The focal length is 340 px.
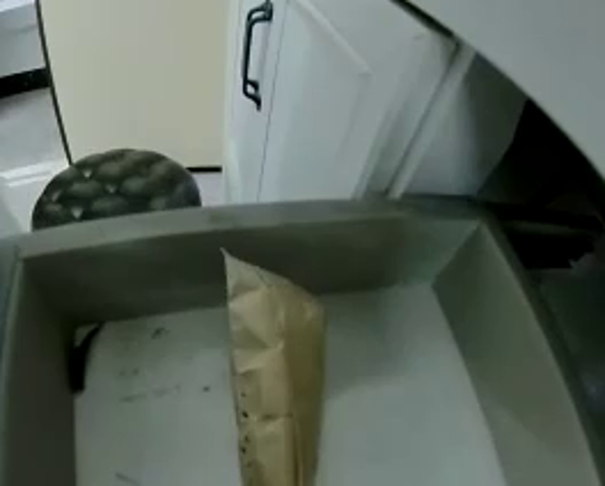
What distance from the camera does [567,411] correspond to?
110 mm

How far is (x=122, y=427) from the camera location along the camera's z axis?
0.427 ft

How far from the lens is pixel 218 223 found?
0.139 metres

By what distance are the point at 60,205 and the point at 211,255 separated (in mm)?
654

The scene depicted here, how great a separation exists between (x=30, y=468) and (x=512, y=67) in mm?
202

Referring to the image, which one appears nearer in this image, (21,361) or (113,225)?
(21,361)

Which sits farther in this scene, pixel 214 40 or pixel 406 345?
pixel 214 40

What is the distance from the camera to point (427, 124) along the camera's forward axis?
0.159 metres

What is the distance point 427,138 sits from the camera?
16.2 cm

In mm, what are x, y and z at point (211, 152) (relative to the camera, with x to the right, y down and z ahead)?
(-272, -285, 1081)

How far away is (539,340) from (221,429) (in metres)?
0.148

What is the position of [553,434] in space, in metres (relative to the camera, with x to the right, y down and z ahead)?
(0.109, 0.073, 0.113)

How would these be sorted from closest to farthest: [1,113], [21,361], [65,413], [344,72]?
1. [21,361]
2. [65,413]
3. [344,72]
4. [1,113]

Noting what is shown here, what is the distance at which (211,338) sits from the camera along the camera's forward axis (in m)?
0.166

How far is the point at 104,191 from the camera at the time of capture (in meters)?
0.662

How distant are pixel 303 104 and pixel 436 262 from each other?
17.3 cm

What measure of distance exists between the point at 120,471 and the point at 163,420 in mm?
31

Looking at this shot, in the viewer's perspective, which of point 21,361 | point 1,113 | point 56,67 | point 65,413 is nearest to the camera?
point 21,361

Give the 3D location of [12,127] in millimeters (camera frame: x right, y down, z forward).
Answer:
(-1173, -564, 1229)

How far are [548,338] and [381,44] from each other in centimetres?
15.3

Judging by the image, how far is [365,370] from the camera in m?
0.164

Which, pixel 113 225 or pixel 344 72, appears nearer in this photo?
pixel 113 225

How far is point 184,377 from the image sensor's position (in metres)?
0.151
